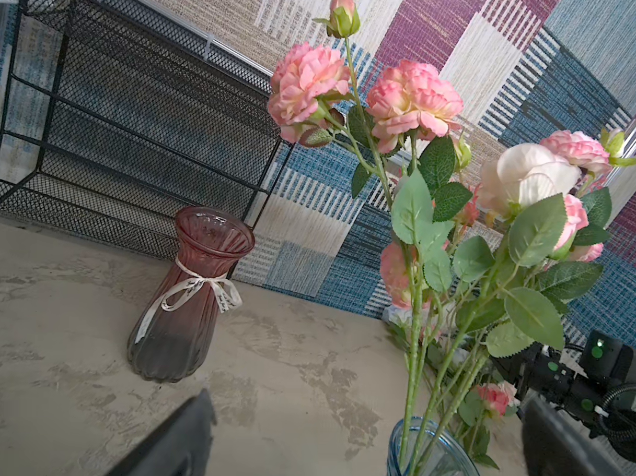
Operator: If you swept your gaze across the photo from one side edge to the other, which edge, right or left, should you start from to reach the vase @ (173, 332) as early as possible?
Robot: left
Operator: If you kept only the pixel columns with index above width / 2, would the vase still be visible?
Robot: no
